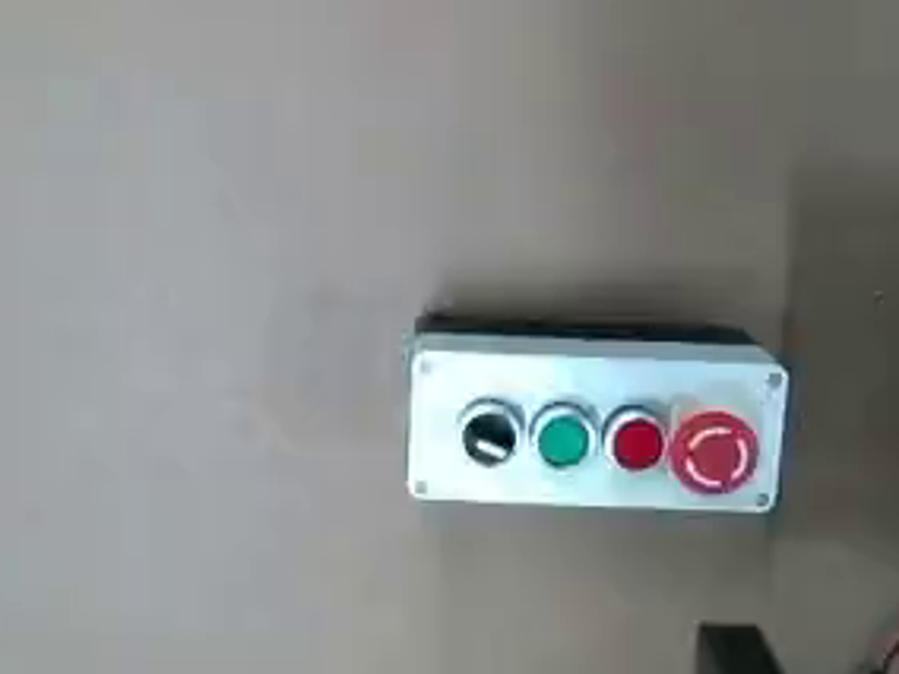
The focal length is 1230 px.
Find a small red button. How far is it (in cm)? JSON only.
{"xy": [713, 450], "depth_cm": 54.4}
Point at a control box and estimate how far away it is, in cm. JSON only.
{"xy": [650, 419], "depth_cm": 55.2}
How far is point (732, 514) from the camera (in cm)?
63.4
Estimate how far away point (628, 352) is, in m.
0.562
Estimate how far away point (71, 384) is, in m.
0.629
